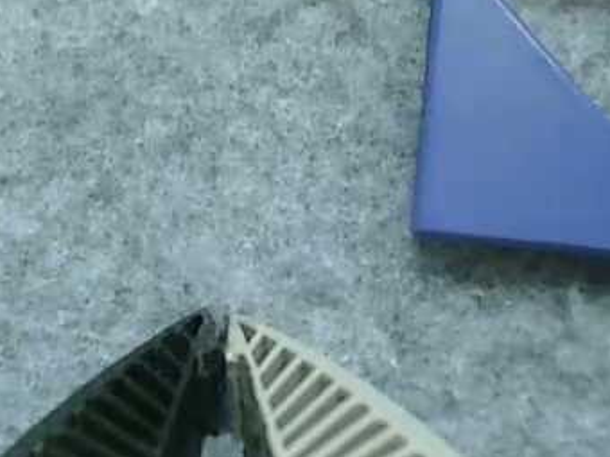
viewer distance to the dark blue triangle at [517, 137] (cm)	12.3
viewer distance to the spot at [6, 219] (cm)	13.4
line length the spot at [248, 319] to the dark blue triangle at [517, 137] (cm)	4.9
Euclidean distance the spot at [42, 275] to the spot at [246, 300] (cm)	3.5
camera depth of the spot at [124, 239] (cm)	13.4
the spot at [264, 352] z distance from camera (cm)	11.7
depth at the spot at [246, 300] (cm)	13.3
